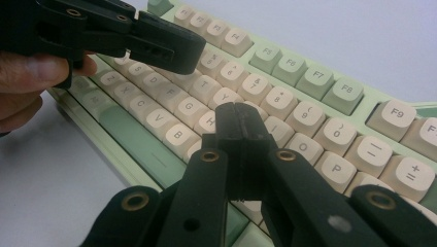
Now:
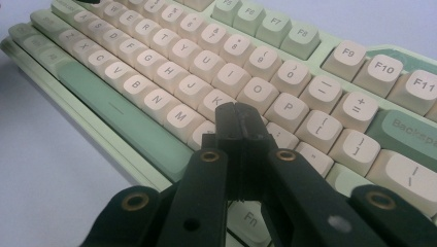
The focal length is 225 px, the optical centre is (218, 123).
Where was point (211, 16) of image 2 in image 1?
[249, 63]
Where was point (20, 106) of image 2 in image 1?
[59, 144]
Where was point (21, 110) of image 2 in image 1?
[60, 148]
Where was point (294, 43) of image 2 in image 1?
[337, 98]
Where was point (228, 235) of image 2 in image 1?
out of view
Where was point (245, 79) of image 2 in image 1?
[289, 135]
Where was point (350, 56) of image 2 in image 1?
[400, 116]
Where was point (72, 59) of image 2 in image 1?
[113, 102]
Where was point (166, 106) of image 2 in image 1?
hidden
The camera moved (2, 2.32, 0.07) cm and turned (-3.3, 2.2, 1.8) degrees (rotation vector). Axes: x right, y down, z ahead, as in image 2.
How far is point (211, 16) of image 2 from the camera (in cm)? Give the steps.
In image 1: (249, 63)
Lens distortion: small
Without the rotation = (249, 63) rotated by (3.3, -2.2, -1.8) degrees = (239, 48)
Disparity in y = 48 - 16 = 32 px
Pixels from centre = 48 - 123 = -75 px
Depth = (focal length * move down - pixels from centre * move ahead) / disparity = (225 * 2.32 - (-75) * 0.07) / 32 = (522 - (-5.25)) / 32 = 527.25 / 32 = 16.5 cm
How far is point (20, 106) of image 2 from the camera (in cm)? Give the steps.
In image 1: (59, 144)
Lens distortion: small
Without the rotation = (59, 144) rotated by (3.3, -2.2, -1.8) degrees = (47, 137)
Disparity in y = 137 - 106 = 31 px
Pixels from centre = 137 - 123 = 14 px
Depth = (focal length * move down - pixels from centre * move ahead) / disparity = (225 * 2.32 - 14 * 0.07) / 31 = (522 - 0.98) / 31 = 521.02 / 31 = 16.8 cm
